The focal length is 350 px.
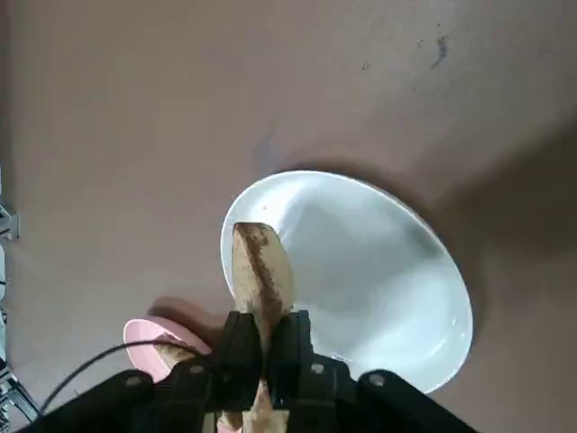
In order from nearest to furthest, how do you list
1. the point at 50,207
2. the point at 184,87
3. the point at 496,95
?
the point at 496,95, the point at 184,87, the point at 50,207

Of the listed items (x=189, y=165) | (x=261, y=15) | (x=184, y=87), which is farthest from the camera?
(x=189, y=165)

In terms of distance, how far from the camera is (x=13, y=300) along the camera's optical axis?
2.704 feet

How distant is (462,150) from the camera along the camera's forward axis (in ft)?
0.573

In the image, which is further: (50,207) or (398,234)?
(50,207)

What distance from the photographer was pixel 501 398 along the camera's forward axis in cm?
22.8

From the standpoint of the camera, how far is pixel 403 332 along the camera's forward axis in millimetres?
240

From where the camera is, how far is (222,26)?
215 millimetres

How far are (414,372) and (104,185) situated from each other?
0.348 meters

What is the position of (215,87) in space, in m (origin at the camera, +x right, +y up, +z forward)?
(-0.052, 0.091, 0.239)

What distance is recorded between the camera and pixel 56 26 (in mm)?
299

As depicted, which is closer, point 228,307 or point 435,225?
point 435,225

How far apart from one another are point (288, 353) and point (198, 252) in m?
0.240

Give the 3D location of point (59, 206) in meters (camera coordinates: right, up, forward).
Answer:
(-0.306, 0.019, 0.457)

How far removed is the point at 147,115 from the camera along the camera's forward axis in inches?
11.34

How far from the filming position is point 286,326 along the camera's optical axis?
130 millimetres

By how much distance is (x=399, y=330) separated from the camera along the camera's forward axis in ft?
0.793

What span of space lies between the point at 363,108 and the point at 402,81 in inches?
0.97

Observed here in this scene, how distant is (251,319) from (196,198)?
7.34 inches

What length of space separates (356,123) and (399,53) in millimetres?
42

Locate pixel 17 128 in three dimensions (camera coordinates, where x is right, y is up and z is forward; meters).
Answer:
(-0.334, 0.112, 0.422)

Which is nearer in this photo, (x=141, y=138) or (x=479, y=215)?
(x=479, y=215)

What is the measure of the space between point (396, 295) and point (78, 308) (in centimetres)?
58.2
